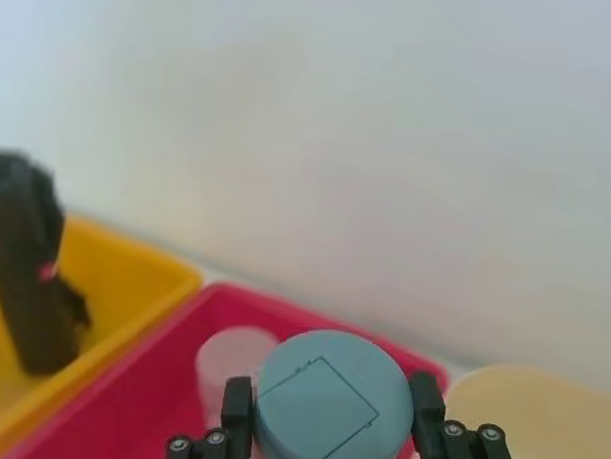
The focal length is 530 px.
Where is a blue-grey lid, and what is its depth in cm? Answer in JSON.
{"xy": [320, 415], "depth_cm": 15.7}
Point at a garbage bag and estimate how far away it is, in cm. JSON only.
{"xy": [22, 274], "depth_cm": 33.5}
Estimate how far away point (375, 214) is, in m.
0.407
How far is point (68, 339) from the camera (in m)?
0.388
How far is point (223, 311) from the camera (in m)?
0.379
